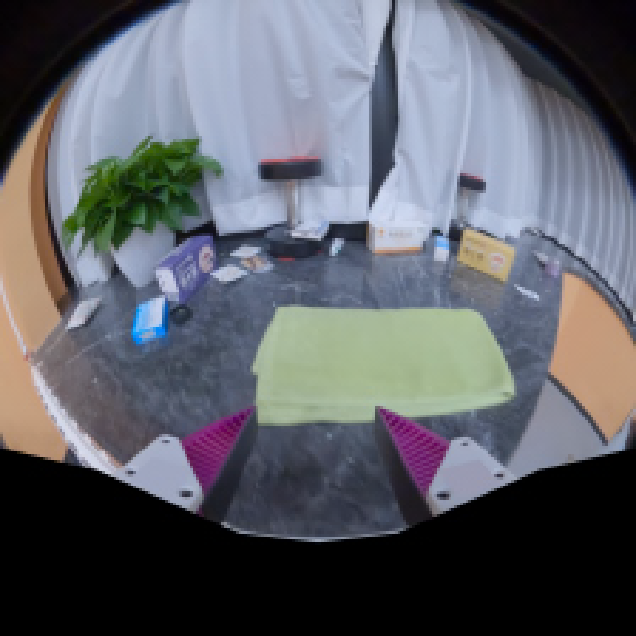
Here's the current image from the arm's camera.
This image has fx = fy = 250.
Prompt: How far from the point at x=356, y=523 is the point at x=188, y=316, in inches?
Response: That's roughly 18.0 inches.

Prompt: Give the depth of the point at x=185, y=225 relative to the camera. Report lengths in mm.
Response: Its depth is about 735 millimeters.

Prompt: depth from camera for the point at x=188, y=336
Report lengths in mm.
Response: 414 millimeters from the camera.

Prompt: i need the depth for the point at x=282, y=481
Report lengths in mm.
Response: 226 millimeters from the camera.

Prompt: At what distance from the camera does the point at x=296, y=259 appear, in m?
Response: About 0.643 meters from the camera.

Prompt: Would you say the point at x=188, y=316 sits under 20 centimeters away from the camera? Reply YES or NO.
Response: NO.

